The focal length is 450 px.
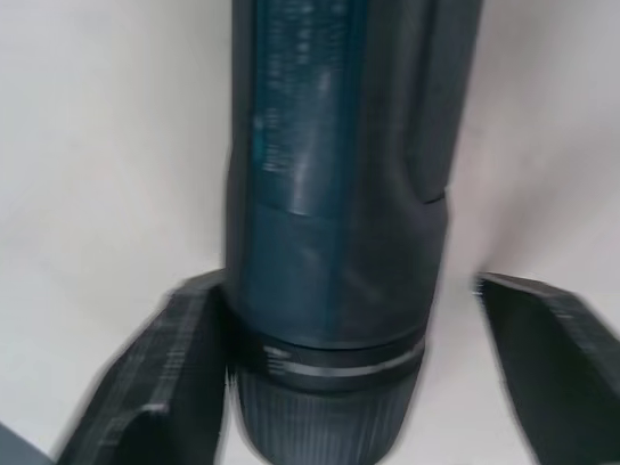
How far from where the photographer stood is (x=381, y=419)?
0.084 meters

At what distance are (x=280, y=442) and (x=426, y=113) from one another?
2.57 inches

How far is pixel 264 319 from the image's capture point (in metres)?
0.073

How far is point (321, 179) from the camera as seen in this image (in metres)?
0.063

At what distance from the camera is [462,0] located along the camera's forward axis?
6.0cm

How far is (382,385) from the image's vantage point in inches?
3.13

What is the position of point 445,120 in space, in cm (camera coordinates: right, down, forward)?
(2.0, -1.7, 6.5)

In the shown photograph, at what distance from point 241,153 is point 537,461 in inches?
2.92

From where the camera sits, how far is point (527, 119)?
0.078m

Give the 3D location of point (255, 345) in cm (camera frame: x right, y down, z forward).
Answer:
(-0.9, 1.9, 7.6)

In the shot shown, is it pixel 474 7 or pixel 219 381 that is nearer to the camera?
pixel 474 7

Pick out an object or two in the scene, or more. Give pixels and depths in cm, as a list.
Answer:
- barrel [337, 188]: 6.3 cm

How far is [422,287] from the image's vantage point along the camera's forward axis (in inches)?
2.94

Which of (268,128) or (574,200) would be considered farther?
(574,200)

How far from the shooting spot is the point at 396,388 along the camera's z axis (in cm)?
8.1

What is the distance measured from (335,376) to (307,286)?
0.018 meters

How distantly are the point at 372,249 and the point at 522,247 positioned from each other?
1.72 inches
